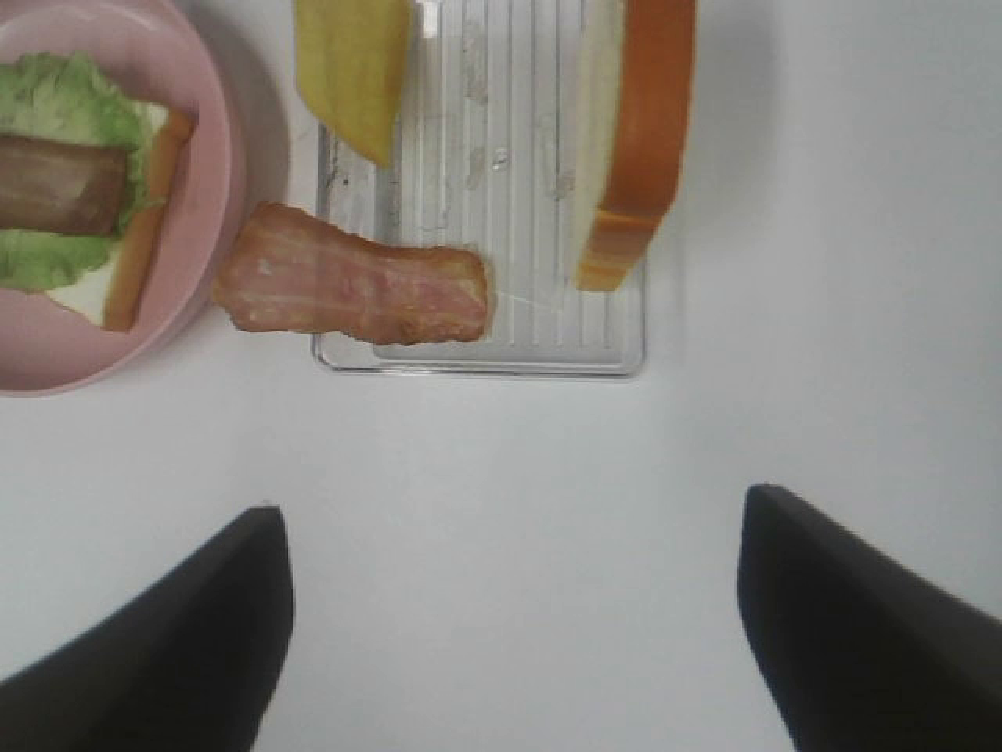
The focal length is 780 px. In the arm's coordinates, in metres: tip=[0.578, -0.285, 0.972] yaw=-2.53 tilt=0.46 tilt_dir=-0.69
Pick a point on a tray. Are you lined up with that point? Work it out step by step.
Tray: at (478, 179)
Spot straight below the gripper: (555, 457)
Offset right in the picture ≈ -0.035 m
Offset up in the picture ≈ 0.123 m
Picture right, in the arm's axes = (cos(yaw), sin(yaw)) = (cos(-2.53), sin(-2.53)) = (-0.819, -0.574)
Picture up, in the arm's axes = (-sin(yaw), cos(yaw)) = (0.574, -0.819)
Move = offset right × picture right + offset up × picture up = -0.035 × (-0.819, -0.574) + 0.123 × (0.574, -0.819) = (0.099, -0.081) m
Target = tip + move = (0.578, -0.285) + (0.099, -0.081) = (0.677, -0.366) m
Length of the move = √(0.099² + (-0.081)²) = 0.128 m
Lined up (within 0.02 m)? 0.128 ≥ 0.02, so no
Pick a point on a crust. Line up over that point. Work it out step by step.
Crust: at (659, 38)
Spot straight below the gripper: (555, 457)
Offset right in the picture ≈ 0.033 m
Offset up in the picture ≈ 0.122 m
Picture right, in the arm's axes = (cos(yaw), sin(yaw)) = (cos(-2.53), sin(-2.53)) = (-0.819, -0.574)
Picture up, in the arm's axes = (-sin(yaw), cos(yaw)) = (0.574, -0.819)
Move = offset right × picture right + offset up × picture up = 0.033 × (-0.819, -0.574) + 0.122 × (0.574, -0.819) = (0.043, -0.119) m
Target = tip + move = (0.578, -0.285) + (0.043, -0.119) = (0.621, -0.404) m
Length of the move = √(0.043² + (-0.119)²) = 0.127 m
Lined up before moving (within 0.02 m)? 0.127 ≥ 0.02, so no
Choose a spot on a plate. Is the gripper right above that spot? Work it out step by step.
Plate: at (144, 43)
Spot straight below the gripper: (555, 457)
Offset right in the picture ≈ -0.193 m
Offset up in the picture ≈ 0.192 m
Picture right, in the arm's axes = (cos(yaw), sin(yaw)) = (cos(-2.53), sin(-2.53)) = (-0.819, -0.574)
Picture up, in the arm's axes = (-sin(yaw), cos(yaw)) = (0.574, -0.819)
Move = offset right × picture right + offset up × picture up = -0.193 × (-0.819, -0.574) + 0.192 × (0.574, -0.819) = (0.268, -0.046) m
Target = tip + move = (0.578, -0.285) + (0.268, -0.046) = (0.846, -0.331) m
Length of the move = √(0.268² + (-0.046)²) = 0.272 m
Lined up (within 0.02 m)? 0.272 ≥ 0.02, so no
